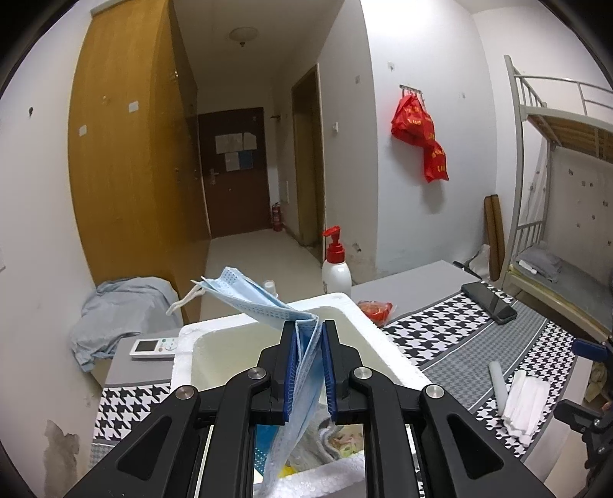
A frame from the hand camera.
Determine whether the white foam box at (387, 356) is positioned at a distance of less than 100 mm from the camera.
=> No.
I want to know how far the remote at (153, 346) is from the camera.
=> 365 mm.
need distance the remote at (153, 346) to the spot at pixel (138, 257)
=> 1021 mm.
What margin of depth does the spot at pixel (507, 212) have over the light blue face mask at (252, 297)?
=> 1576 mm.
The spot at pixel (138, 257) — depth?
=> 1102 mm.
